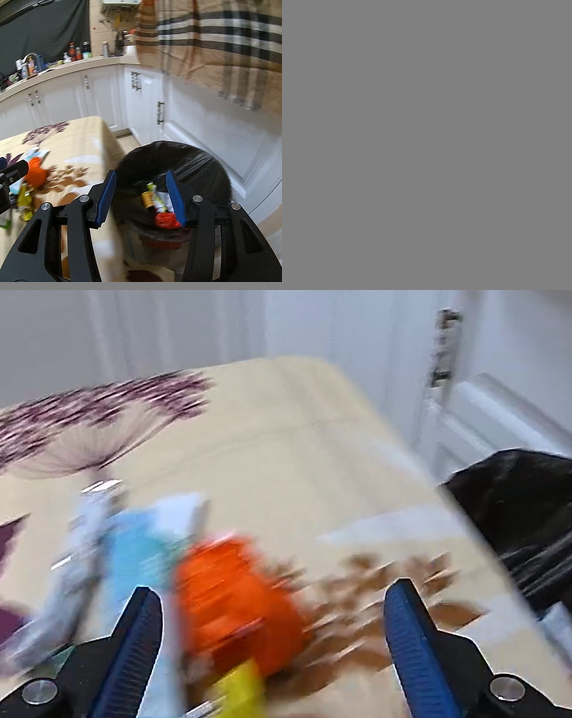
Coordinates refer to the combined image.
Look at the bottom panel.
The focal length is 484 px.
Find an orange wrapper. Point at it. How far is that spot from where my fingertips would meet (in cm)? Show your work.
Where the fingertips would meet: at (271, 601), depth ≈ 13.1 cm
Orange wrapper: at (233, 608), depth ≈ 15.9 cm
Forward = object depth - fingertip depth = 15.9 - 13.1 = 2.8 cm
Right of the fingertips ≈ -1.3 cm
Down from the fingertips ≈ 1.0 cm
Straight-line distance = √(forward² + right² + down²) = √(2.8² + (-1.3)² + 1.0²) = 3.2 cm
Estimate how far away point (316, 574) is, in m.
0.213
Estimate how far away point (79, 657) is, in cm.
8.7
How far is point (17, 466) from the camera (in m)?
0.275
